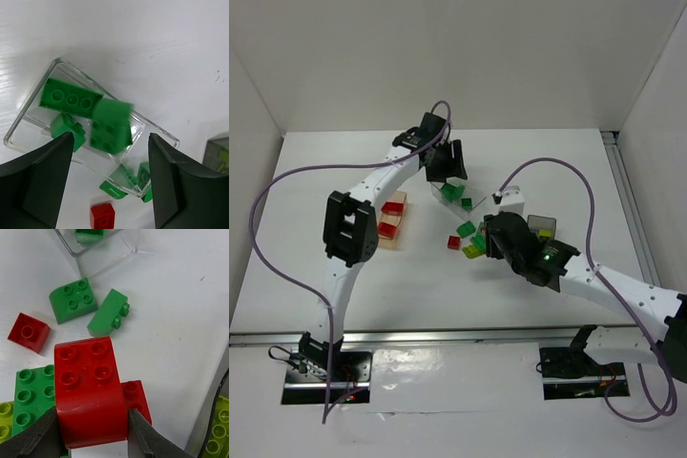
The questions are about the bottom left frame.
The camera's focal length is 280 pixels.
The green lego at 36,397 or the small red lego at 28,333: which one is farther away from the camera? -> The small red lego
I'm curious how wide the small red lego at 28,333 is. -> Roughly 3.7 cm
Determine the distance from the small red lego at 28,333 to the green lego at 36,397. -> Roughly 14.7 cm
